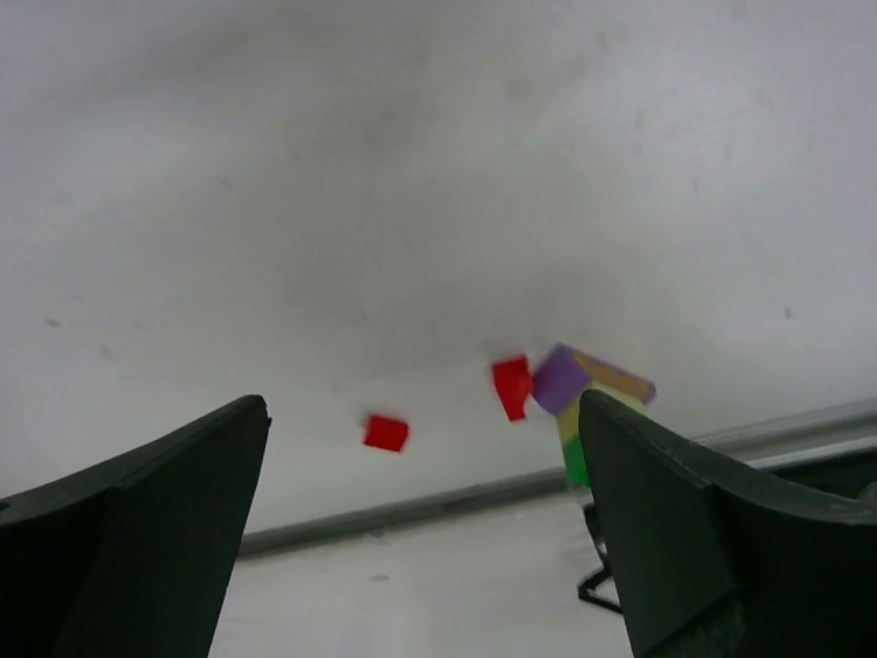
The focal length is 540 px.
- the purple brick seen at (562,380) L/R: right
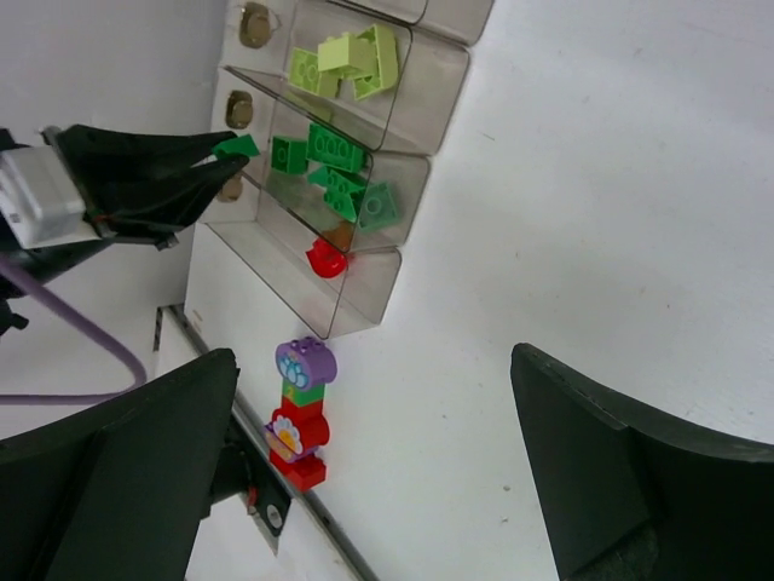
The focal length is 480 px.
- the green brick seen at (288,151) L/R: left
